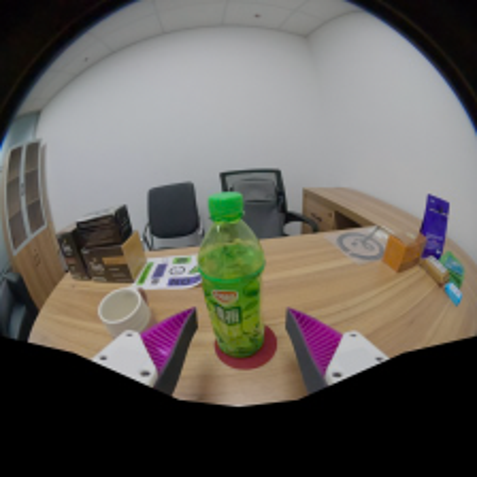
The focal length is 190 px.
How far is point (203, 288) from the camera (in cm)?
17.4
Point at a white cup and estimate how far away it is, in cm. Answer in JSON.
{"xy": [124, 307], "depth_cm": 23.8}
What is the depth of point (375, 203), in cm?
87.6
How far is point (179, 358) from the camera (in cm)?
9.2
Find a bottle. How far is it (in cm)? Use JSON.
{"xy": [233, 273], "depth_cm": 15.2}
